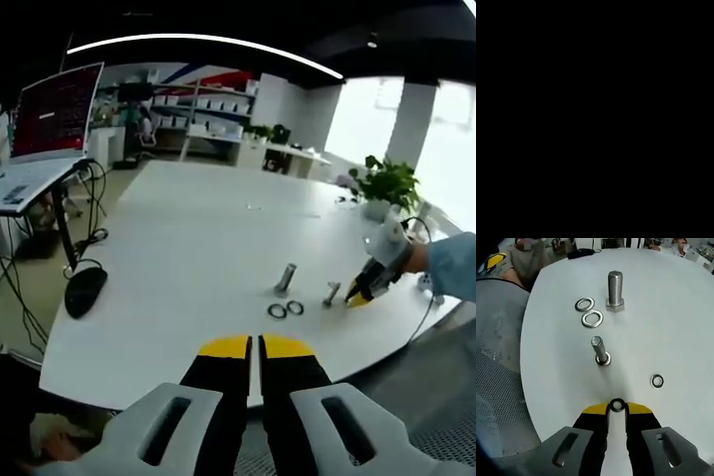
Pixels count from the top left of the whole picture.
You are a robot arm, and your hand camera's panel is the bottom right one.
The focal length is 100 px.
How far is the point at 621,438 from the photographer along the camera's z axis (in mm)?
106

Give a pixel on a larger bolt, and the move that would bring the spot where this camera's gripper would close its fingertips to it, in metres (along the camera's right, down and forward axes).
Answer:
(615, 290), offset (-0.009, -0.147, -0.003)

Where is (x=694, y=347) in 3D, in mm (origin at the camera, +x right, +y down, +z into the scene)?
(170, -18, 120)

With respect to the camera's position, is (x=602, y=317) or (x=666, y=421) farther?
(x=602, y=317)

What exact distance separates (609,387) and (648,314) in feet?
0.44

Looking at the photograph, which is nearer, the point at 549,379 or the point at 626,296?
the point at 549,379

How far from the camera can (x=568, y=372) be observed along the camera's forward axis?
0.14 meters

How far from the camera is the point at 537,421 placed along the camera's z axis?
0.429ft

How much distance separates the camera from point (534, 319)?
0.19m

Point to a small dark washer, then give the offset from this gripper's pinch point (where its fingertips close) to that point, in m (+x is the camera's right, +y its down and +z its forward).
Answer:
(617, 404), offset (-0.006, 0.005, -0.003)

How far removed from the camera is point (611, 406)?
0.12m

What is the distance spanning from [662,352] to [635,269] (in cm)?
25.5

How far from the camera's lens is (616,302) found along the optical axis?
0.464ft

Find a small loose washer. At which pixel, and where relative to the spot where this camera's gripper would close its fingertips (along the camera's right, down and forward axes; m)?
[657, 381], offset (0.050, -0.021, -0.004)

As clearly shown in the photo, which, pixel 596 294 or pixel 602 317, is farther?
pixel 596 294

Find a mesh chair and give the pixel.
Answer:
(491, 387)

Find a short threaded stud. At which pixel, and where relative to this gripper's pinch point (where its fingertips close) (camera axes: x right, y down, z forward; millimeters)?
(600, 350), offset (-28, -61, -27)

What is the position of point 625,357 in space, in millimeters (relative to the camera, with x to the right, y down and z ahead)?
(41, 1, 137)

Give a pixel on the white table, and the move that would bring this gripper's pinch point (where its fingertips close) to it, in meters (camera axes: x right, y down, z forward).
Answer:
(685, 322), offset (0.133, -0.123, 0.012)

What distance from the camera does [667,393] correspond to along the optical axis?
0.11 m

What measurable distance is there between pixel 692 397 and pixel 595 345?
6.42 inches

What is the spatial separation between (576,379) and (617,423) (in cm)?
8.0

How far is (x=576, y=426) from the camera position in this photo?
0.218 ft
